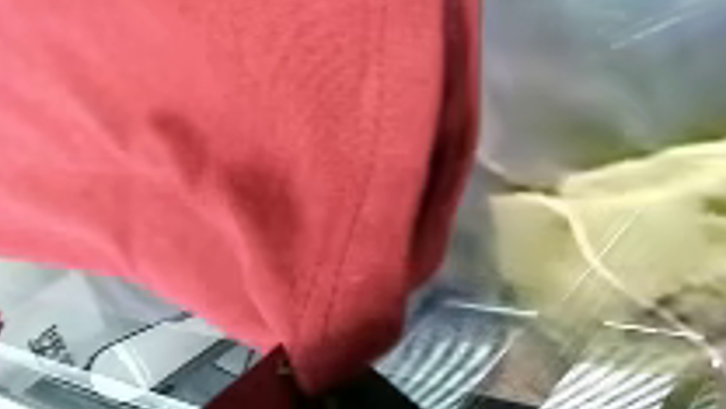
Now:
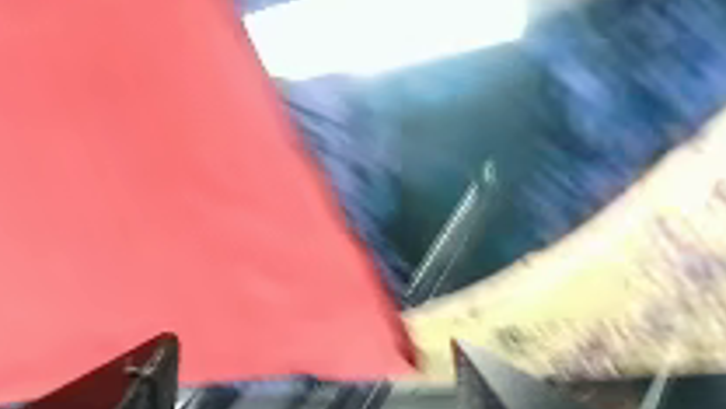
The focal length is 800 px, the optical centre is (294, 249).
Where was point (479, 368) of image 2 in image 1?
moved
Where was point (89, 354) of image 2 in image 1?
[179, 247]
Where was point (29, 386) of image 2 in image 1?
[100, 273]
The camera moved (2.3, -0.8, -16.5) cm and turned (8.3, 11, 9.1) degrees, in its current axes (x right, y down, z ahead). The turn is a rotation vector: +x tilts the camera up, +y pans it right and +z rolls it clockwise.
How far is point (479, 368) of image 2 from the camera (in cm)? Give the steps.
Same point in image 1: it moved, so can't triangulate
Estimated depth ≈ 9.4 cm
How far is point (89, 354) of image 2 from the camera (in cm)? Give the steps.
Same point in image 1: (179, 247)
Lens distortion: small
Corrected for the turn = (179, 247) rotated by (-8.3, -11, -9.1) degrees = (24, 398)
Shift in x = 24 - 89 = -65 px
Pixels from centre = 24 - 294 = -270 px
Depth = (focal length · move right - pixels from centre · move ahead) / shift = (800 · 2.3 - (-270) · (-16.5)) / (-65) = (1840 - 4455) / (-65) = -2615 / (-65) = 40.2 cm
